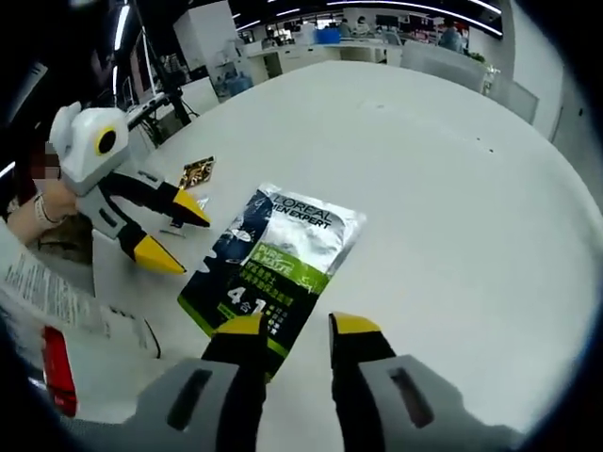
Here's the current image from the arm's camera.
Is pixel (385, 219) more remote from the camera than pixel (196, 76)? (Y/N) N
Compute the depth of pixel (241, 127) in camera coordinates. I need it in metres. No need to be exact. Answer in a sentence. The distance from the camera to pixel (241, 127) is 0.34 m.
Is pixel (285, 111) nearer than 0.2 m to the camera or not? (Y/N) N
